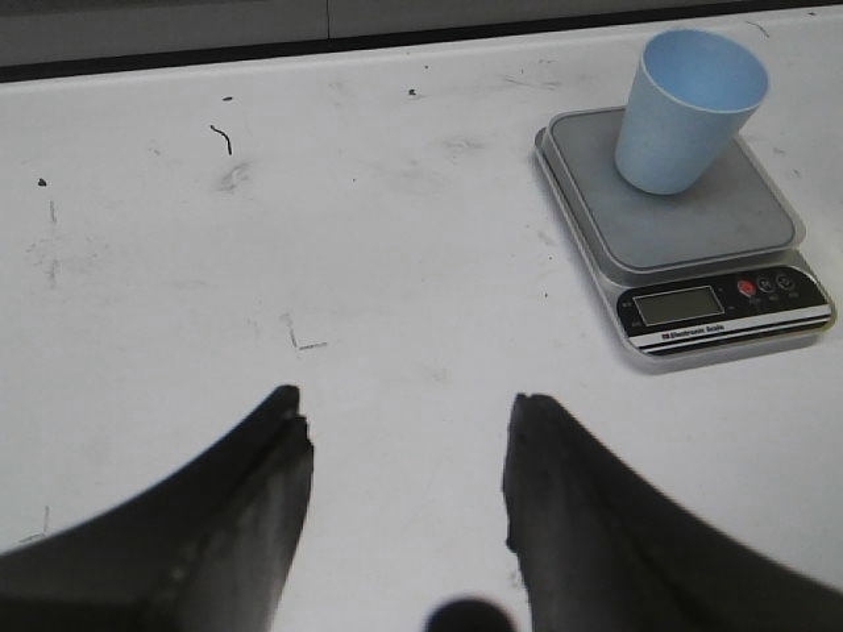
Jaw opening for the cup near (698, 86)? [cm] Answer in a sentence.

Edge to edge, the cup near (698, 86) spans 6.4 cm.

how far is the scale near (704, 282) from the cup near (698, 86) in real life
[cm] Answer in a sentence.

Taking depth into account, the cup near (698, 86) and the scale near (704, 282) are 12.4 cm apart.

Checking: how far is the cup near (698, 86) from my camera right now? [cm] Answer in a sentence.

The estimated depth of the cup near (698, 86) from the camera is 40.9 cm.

